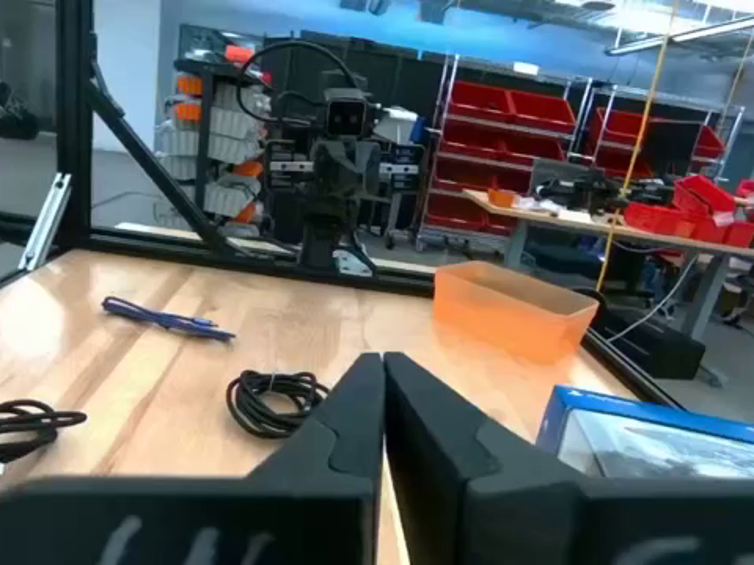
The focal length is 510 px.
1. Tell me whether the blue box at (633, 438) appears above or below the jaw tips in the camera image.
In the camera image, the blue box at (633, 438) is below the jaw tips.
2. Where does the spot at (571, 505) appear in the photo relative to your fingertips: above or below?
The spot at (571, 505) appears below the fingertips in the photo.
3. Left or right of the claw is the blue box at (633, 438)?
Should be right.
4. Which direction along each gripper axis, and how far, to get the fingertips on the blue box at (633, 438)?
The gripper should go 19.5 cm to the right, 16.4 cm down and 18.9 cm forward.
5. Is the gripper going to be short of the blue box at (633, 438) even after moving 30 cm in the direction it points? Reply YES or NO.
NO
